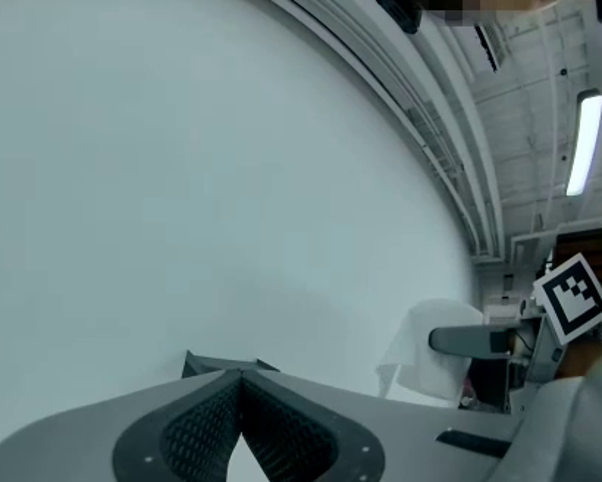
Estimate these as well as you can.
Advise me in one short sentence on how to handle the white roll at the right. Grip it gently so the soft white material isn't crushed or torn.
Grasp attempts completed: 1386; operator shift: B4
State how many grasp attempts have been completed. 1386 grasp attempts have been completed.
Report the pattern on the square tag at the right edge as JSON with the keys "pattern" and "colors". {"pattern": "blocky squares inside a thick dark border", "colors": ["black", "white"]}
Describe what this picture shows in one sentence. A wide-angle view past dark, textured gripper fingers shows a large pale surface, a white roll, a square black-and-white marker and a ceiling with a bright light.
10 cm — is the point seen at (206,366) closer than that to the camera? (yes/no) no
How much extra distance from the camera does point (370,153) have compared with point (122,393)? 81.2 cm
